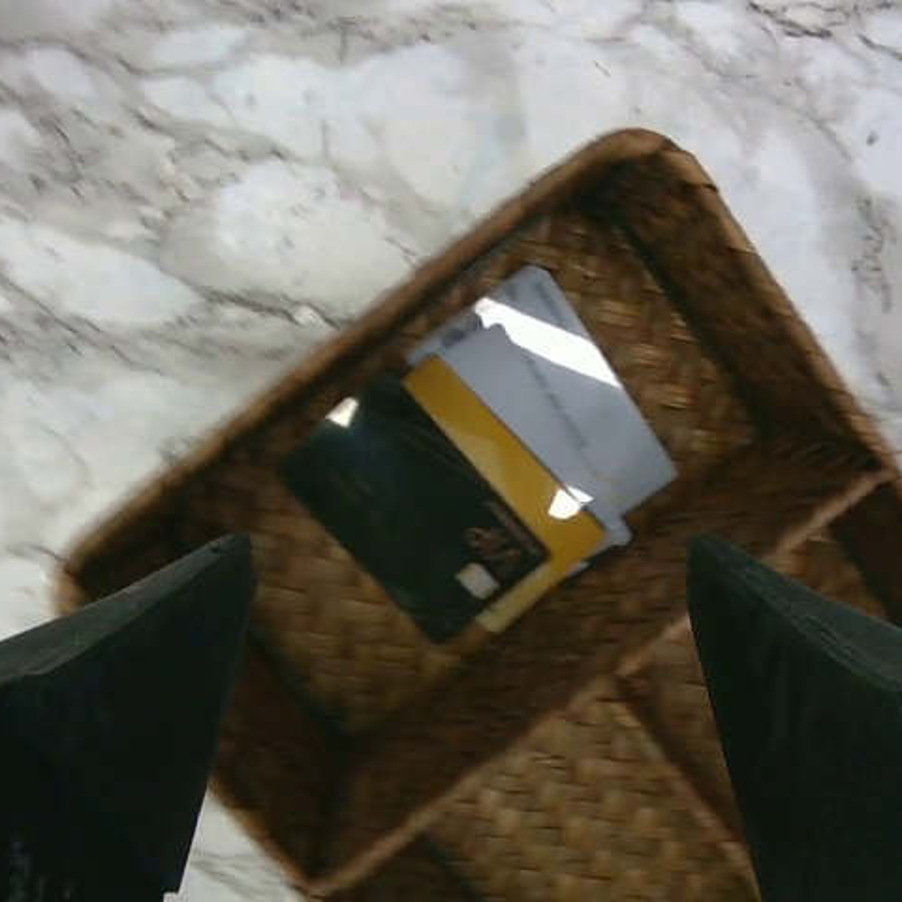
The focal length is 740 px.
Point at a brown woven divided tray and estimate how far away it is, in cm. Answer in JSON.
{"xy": [555, 808], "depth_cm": 27.4}
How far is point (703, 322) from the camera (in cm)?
24.1
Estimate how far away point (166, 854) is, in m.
0.109
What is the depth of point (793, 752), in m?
0.095
